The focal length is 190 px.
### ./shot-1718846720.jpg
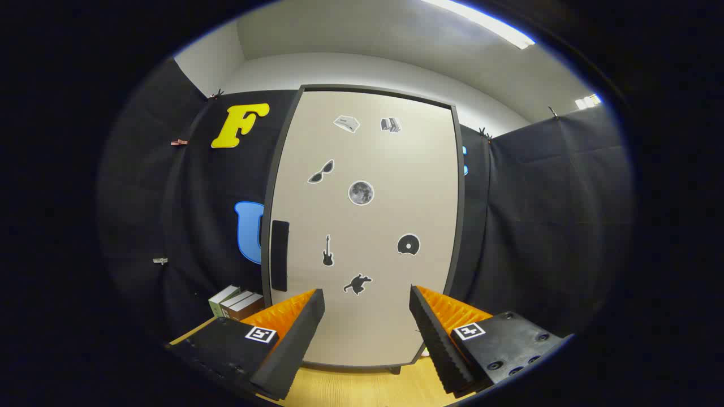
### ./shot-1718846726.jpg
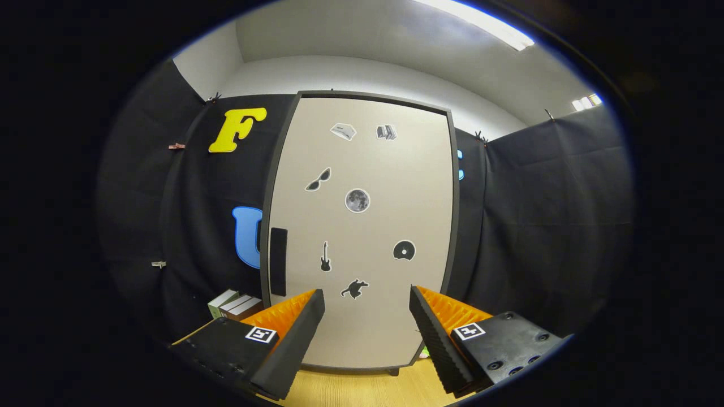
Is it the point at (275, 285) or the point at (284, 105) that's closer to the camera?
point at (275, 285)
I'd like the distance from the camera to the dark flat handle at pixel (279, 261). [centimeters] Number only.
31.6
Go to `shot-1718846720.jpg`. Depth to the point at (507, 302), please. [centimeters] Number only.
64.6
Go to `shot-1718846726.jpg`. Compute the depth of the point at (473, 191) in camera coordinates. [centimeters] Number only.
105.2
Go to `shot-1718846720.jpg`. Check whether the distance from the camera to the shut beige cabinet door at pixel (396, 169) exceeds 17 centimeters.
Yes.
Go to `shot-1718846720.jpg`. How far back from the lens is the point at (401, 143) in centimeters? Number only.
33.8
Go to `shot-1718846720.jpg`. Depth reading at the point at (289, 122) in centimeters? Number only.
32.8
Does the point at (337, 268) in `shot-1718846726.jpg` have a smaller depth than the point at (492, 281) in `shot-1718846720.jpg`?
Yes.
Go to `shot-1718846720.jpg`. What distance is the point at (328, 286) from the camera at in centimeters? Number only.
31.7
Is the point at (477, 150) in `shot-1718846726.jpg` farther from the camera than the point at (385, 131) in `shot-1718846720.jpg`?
Yes.
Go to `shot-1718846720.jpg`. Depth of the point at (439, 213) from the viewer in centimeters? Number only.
33.4
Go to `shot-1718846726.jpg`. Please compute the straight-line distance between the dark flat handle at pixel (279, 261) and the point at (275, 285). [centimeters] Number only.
6.1
